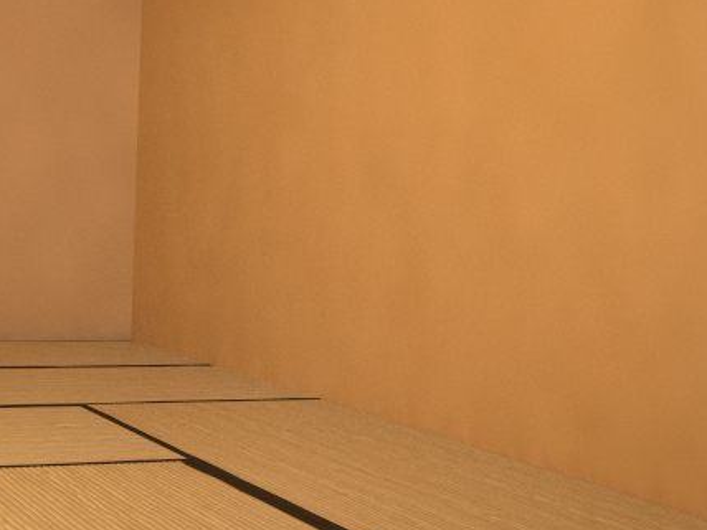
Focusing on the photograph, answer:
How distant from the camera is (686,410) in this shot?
10.6 ft

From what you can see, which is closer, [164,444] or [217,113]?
[164,444]

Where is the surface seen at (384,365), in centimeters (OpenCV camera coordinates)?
(9, 30, 444)

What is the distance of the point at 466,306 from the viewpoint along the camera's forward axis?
4.03 meters

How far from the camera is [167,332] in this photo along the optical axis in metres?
6.12

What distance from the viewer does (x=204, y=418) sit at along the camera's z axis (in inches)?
168

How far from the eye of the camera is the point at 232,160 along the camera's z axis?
552 centimetres

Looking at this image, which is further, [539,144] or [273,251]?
[273,251]

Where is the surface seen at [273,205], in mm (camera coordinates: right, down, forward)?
(-284, -211, 5176)

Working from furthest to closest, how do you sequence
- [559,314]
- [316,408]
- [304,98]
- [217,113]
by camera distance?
1. [217,113]
2. [304,98]
3. [316,408]
4. [559,314]

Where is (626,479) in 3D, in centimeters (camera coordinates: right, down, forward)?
(62, 49, 341)

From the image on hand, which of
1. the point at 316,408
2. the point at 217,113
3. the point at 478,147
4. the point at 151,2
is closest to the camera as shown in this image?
the point at 478,147

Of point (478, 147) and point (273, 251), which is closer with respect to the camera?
point (478, 147)

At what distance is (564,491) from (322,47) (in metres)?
1.98

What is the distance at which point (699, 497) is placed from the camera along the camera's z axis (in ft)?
10.5

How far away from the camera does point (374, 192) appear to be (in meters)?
4.51

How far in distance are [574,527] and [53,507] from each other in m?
1.05

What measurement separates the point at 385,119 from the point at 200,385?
121cm

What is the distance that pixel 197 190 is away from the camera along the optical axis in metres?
5.84

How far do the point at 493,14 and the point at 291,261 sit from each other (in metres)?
1.41

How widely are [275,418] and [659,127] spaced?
5.09ft

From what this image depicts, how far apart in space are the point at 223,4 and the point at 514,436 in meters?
2.48

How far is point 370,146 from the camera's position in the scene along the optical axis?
14.9ft
